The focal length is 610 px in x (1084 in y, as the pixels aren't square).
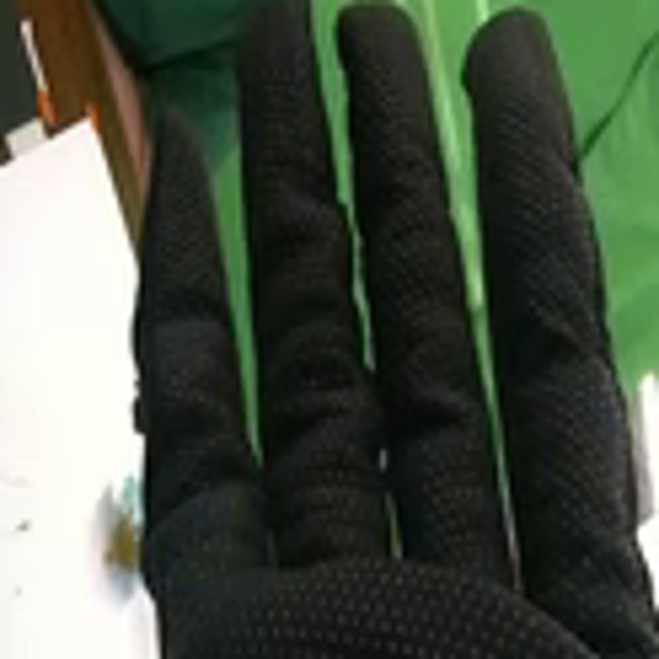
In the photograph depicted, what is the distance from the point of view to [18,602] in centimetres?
25.5

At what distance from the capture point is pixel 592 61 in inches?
48.41

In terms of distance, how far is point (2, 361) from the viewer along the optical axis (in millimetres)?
278

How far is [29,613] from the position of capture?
0.853 feet

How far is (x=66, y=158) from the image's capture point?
0.377 metres

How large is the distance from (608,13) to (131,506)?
1.183 meters

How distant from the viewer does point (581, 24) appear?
121.7 cm

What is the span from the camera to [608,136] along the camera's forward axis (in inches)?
49.45

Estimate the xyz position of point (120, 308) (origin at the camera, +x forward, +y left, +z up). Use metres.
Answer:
(0.407, 0.134, 0.008)

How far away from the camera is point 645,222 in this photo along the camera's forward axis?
1.293m

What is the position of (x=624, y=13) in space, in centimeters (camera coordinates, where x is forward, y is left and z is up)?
(121.1, -61.8, 37.4)

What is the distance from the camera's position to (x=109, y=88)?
0.472m

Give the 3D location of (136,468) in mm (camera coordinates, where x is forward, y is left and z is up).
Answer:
(381, 116, -48)
